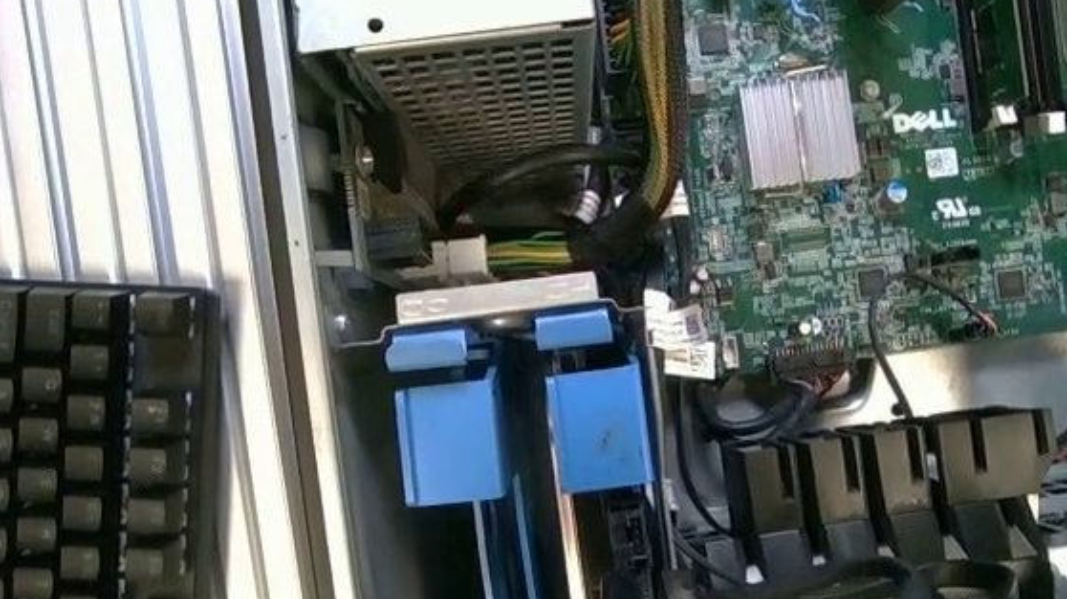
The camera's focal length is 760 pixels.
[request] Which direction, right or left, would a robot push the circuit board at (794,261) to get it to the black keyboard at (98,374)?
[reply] Left.
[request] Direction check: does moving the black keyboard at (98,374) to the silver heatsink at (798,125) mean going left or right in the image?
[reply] Right.
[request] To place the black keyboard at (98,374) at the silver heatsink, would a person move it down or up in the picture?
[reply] Up.
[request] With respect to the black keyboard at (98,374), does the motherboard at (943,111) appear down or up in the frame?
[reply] Up.
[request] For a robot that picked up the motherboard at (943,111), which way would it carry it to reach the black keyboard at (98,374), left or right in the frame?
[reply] Left.
